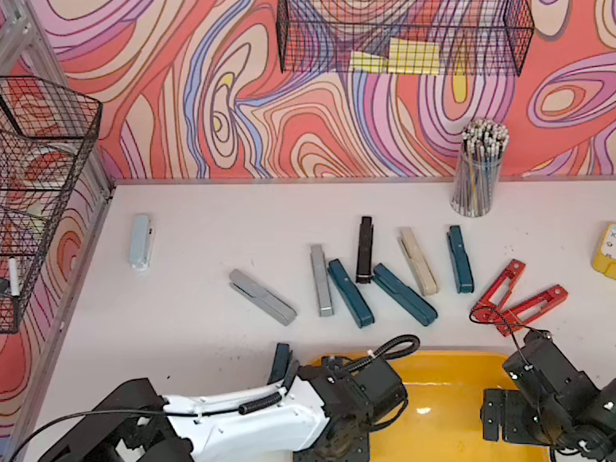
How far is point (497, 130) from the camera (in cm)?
105.7
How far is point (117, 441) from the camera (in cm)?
50.2
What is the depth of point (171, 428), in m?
0.471
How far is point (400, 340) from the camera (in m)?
0.735
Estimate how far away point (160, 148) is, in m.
1.203
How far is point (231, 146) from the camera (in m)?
1.204
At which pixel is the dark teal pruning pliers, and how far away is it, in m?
(281, 361), 0.939 m
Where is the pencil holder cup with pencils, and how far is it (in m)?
(482, 143), 1.038 m
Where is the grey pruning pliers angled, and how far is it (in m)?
(242, 281), 1.048 m
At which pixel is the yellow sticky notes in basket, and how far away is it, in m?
(404, 55), 0.934 m
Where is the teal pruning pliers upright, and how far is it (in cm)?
(464, 269), 104.7 cm
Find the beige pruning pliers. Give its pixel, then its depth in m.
(425, 277), 1.044 m
